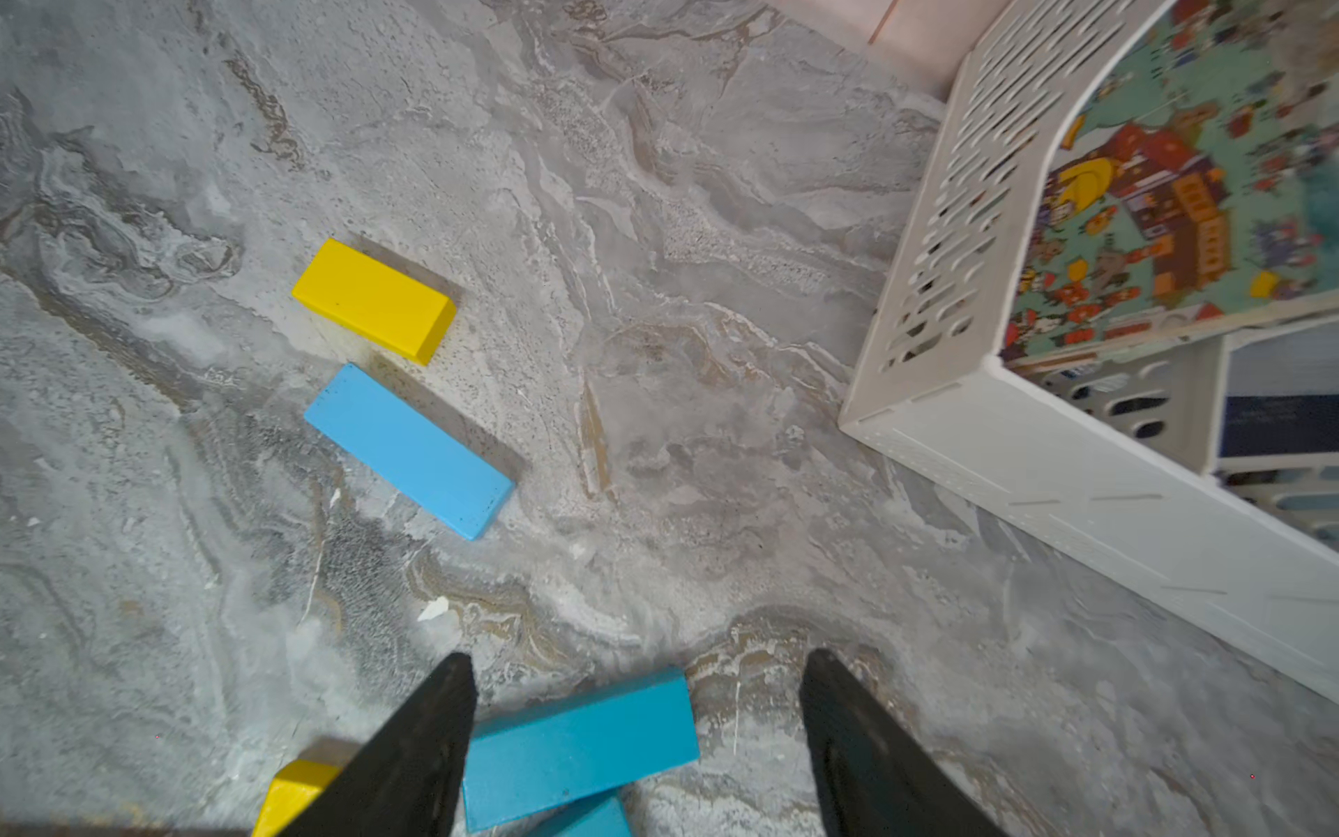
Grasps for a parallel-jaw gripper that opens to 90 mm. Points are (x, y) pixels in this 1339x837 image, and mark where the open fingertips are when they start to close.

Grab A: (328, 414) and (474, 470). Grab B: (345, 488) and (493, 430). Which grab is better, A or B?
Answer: B

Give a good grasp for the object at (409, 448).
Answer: [[377, 506], [454, 406]]

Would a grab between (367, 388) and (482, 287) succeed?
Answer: No

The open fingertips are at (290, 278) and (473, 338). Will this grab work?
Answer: Yes

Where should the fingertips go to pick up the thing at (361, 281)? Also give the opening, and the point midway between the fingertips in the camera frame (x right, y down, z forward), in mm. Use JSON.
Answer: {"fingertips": [[346, 355], [414, 264]], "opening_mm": 51, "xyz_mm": [-123, -46, 220]}

